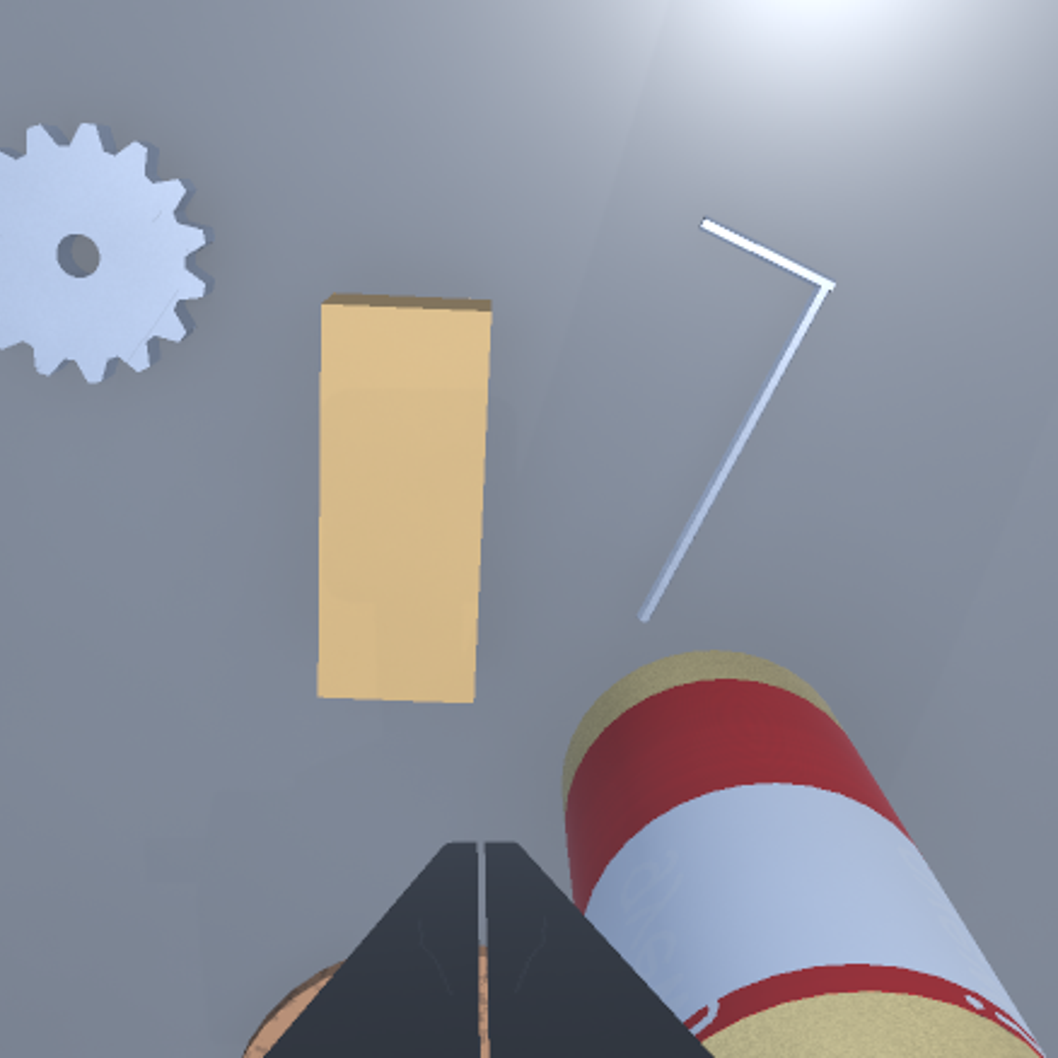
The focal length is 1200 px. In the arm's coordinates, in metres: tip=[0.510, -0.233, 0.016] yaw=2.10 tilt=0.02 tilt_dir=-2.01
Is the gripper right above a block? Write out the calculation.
Block: pixel (402, 496)
Where the gripper would land: (483, 574)
Gap right in the image ≈ -0.016 m
Gap up in the image ≈ 0.023 m
Image right, in the arm's axes = (cos(yaw), sin(yaw)) = (cos(2.10), sin(2.10)) = (-0.505, 0.863)
Image up, in the arm's axes = (-sin(yaw), cos(yaw)) = (-0.863, -0.505)
Move = gap right × image right + gap up × image up = -0.016 × (-0.505, 0.863) + 0.023 × (-0.863, -0.505) = (-0.012, -0.025) m
Goal = tip + move = (0.510, -0.233) + (-0.012, -0.025) = (0.498, -0.258) m
Distance to move = √((-0.012)² + (-0.025)²) = 0.028 m
Lined up (within 0.02 m)? 0.028 ≥ 0.02, so no
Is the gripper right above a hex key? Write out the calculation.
Hex key: pixel (759, 402)
Where the gripper would land: (483, 574)
Gap right in the image ≈ 0.058 m
Gap up in the image ≈ 0.037 m
Image right, in the arm's axes = (cos(yaw), sin(yaw)) = (cos(2.10), sin(2.10)) = (-0.505, 0.863)
Image up, in the arm's axes = (-sin(yaw), cos(yaw)) = (-0.863, -0.505)
Move = gap right × image right + gap up × image up = 0.058 × (-0.505, 0.863) + 0.037 × (-0.863, -0.505) = (-0.061, 0.031) m
Goal = tip + move = (0.510, -0.233) + (-0.061, 0.031) = (0.449, -0.202) m
Distance to move = √((-0.061)² + 0.031²) = 0.068 m
Lined up (within 0.02 m)? 0.068 ≥ 0.02, so no
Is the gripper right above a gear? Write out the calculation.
Gear: pixel (47, 271)
Where the gripper would land: (483, 574)
Gap right in the image ≈ -0.083 m
Gap up in the image ≈ 0.066 m
Image right, in the arm's axes = (cos(yaw), sin(yaw)) = (cos(2.10), sin(2.10)) = (-0.505, 0.863)
Image up, in the arm's axes = (-sin(yaw), cos(yaw)) = (-0.863, -0.505)
Move = gap right × image right + gap up × image up = -0.083 × (-0.505, 0.863) + 0.066 × (-0.863, -0.505) = (-0.015, -0.105) m
Goal = tip + move = (0.510, -0.233) + (-0.015, -0.105) = (0.495, -0.338) m
Distance to move = √((-0.015)² + (-0.105)²) = 0.106 m
Lined up (within 0.02 m)? 0.106 ≥ 0.02, so no
